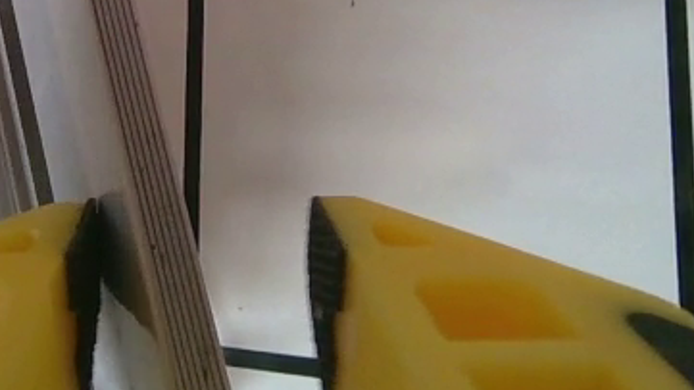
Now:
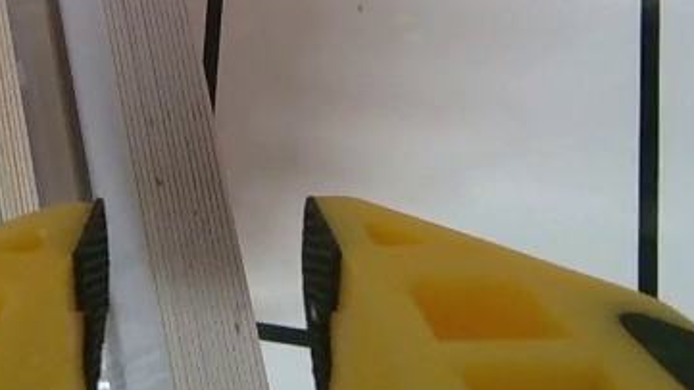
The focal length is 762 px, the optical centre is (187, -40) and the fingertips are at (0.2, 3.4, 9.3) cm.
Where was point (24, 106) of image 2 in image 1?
out of view
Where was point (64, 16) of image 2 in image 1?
[20, 32]
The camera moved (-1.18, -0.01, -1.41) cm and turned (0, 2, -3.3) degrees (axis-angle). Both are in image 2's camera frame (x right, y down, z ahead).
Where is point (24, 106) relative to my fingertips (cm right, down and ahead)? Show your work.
Match in image 1: out of view, so can't triangulate
Estimated depth ≈ 13.3 cm
Right of the camera = (x − centre x) × depth / focal length = (24 − 187) × 13.3 / 762 = -2.8 cm
Down from the camera = (y − centre y) × depth / focal length = (106 − (-40)) × 13.3 / 762 = 2.5 cm
Offset = (right, down, depth) − fingertips = (-2.8, 2.5, 13.3) − (0.2, 3.4, 9.3) = (-3.0, -0.9, 4.0) cm
Between the fingers? no
